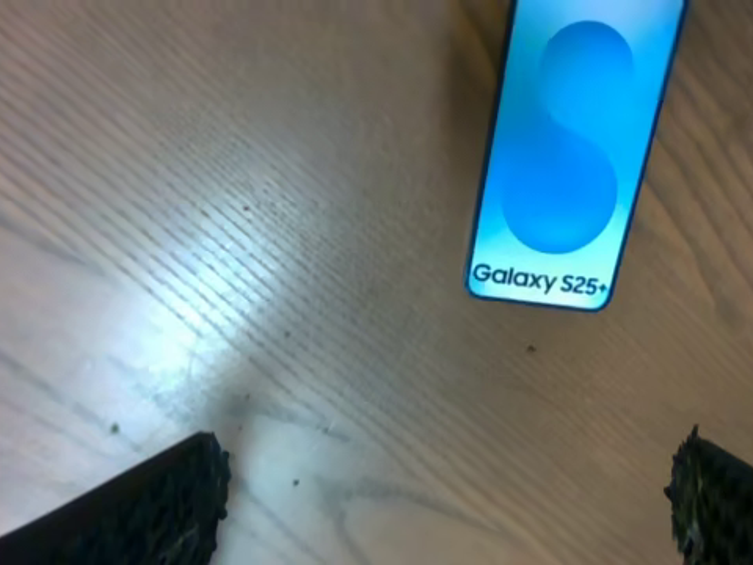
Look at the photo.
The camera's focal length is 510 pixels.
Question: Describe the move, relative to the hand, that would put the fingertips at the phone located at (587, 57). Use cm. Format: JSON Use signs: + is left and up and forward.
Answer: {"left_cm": -5.7, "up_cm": 6.3, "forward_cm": 16.8}

